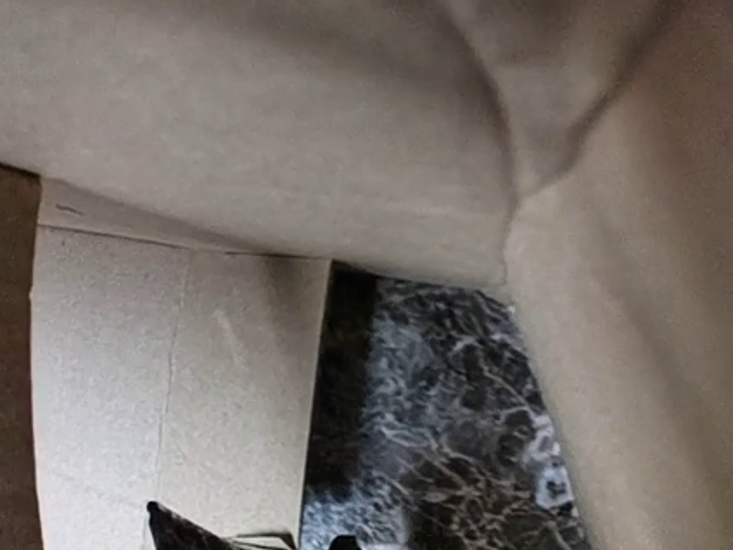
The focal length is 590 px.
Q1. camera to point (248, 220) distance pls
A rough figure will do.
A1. 11cm

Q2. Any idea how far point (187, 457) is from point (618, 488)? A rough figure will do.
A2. 9cm

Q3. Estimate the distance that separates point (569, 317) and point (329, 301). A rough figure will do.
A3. 5cm

